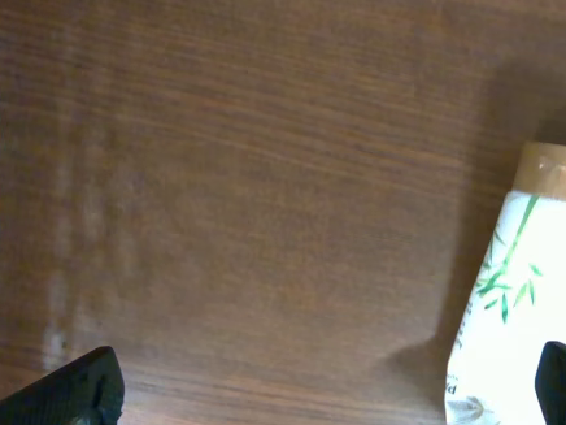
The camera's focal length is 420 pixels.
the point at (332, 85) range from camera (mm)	238
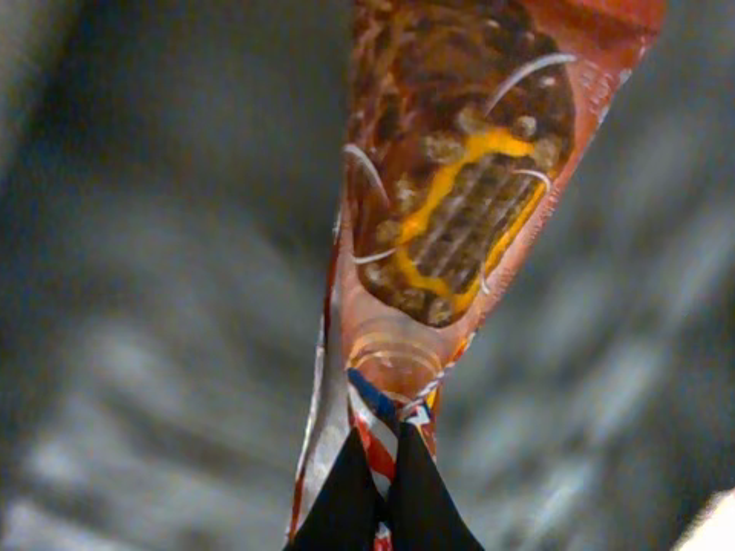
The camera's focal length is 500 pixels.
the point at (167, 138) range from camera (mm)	108
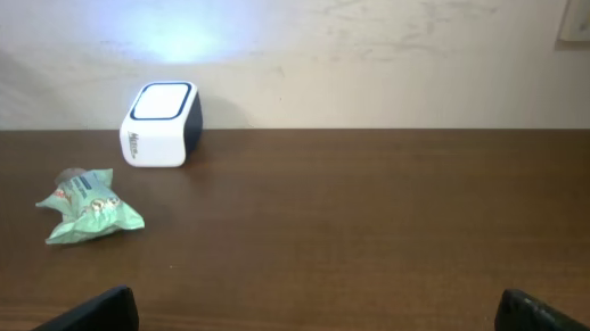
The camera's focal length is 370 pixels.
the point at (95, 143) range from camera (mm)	623
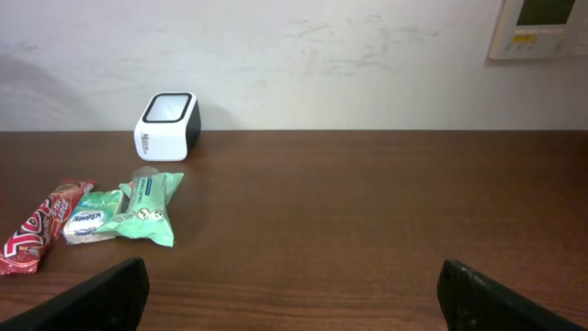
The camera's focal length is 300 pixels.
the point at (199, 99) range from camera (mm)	618
